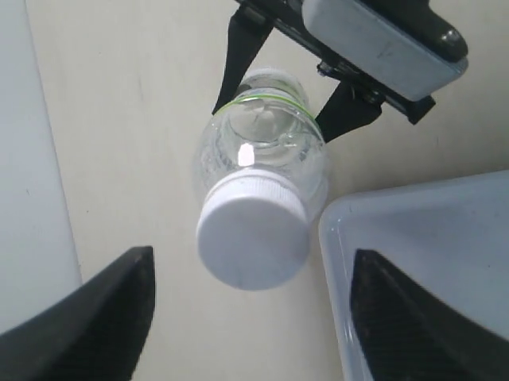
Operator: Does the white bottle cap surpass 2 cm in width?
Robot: yep
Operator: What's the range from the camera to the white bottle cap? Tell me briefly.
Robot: Its depth is about 12.3 cm.
